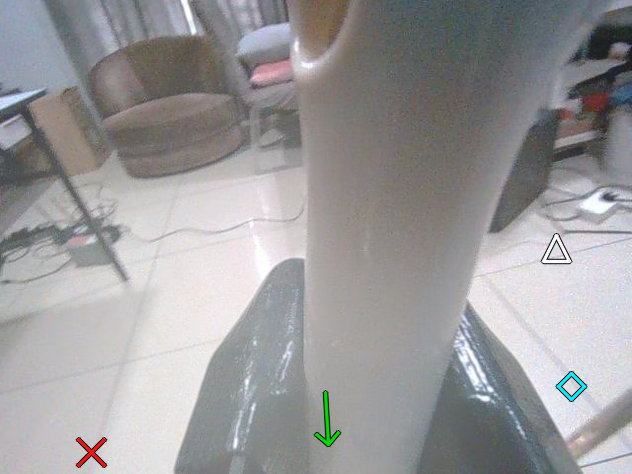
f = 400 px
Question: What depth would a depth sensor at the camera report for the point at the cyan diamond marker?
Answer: 31.7 in

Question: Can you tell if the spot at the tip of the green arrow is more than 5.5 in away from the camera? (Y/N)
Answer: N

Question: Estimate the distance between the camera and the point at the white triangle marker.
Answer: 44.3 in

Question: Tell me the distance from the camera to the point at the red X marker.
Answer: 33.8 in

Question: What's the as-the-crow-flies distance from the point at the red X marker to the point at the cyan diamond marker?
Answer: 39.5 in

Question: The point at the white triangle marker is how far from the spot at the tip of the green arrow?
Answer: 49.3 in

